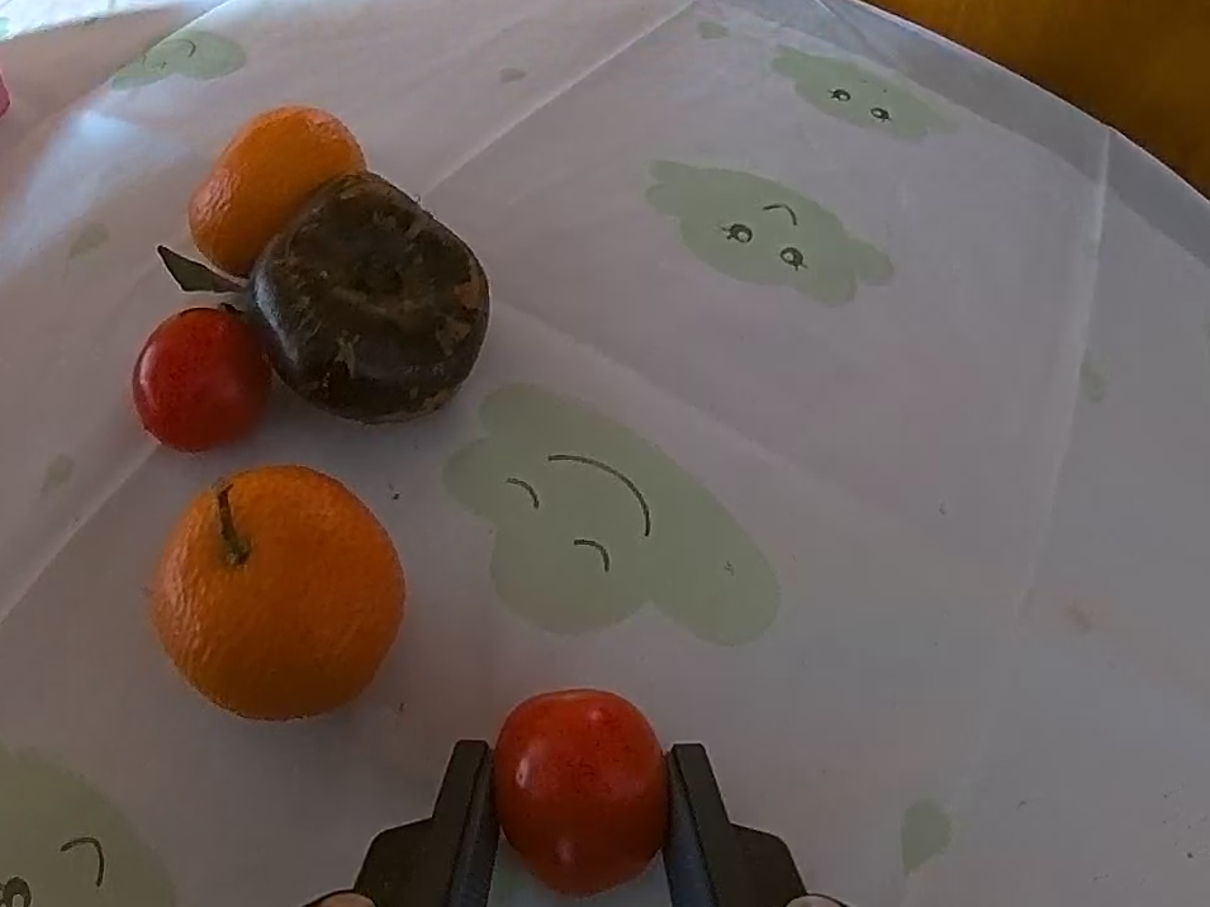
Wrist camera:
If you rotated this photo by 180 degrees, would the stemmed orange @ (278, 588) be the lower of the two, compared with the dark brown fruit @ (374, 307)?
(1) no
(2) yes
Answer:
(1)
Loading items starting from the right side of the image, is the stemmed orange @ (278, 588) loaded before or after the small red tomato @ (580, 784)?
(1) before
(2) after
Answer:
(2)
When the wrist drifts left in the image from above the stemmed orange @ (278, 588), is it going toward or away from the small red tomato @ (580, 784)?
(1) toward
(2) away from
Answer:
(2)
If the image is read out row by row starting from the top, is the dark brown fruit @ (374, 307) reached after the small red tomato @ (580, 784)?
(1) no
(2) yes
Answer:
(1)
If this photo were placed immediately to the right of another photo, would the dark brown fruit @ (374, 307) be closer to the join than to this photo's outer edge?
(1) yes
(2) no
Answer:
(1)
